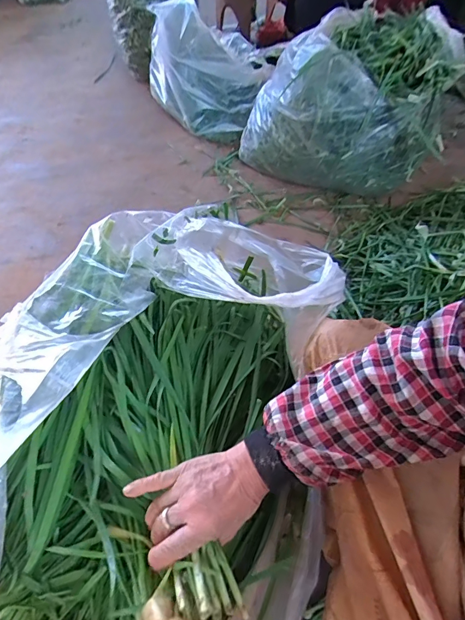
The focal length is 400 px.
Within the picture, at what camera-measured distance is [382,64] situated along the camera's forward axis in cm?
106.4

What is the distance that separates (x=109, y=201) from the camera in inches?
51.59

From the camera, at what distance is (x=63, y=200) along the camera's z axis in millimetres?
1302

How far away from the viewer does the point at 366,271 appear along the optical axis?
41.07 inches

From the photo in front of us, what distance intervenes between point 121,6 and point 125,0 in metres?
0.040

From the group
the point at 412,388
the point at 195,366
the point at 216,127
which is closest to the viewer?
the point at 412,388

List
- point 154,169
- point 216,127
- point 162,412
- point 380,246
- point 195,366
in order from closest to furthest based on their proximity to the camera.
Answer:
point 162,412 < point 195,366 < point 380,246 < point 154,169 < point 216,127

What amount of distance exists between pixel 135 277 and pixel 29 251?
0.769 meters

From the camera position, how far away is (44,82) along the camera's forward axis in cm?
175.6

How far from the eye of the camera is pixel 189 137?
1439 mm

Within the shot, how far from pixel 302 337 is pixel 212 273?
145mm

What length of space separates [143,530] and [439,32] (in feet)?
3.852

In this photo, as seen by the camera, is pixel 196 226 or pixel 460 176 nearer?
pixel 196 226

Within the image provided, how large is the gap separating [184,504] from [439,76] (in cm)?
109.4

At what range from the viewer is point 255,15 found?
5.959ft

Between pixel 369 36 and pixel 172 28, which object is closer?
pixel 369 36

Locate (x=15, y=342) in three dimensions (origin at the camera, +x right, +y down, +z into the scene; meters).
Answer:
(-0.261, 0.039, 0.480)

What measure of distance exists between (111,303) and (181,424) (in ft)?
0.595

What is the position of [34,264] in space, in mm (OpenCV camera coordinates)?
(-553, -127, 1121)

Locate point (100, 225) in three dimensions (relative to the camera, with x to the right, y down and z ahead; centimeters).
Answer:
(-18.6, -11.8, 56.7)

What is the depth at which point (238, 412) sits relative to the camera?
508 mm

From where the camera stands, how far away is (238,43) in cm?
127.6
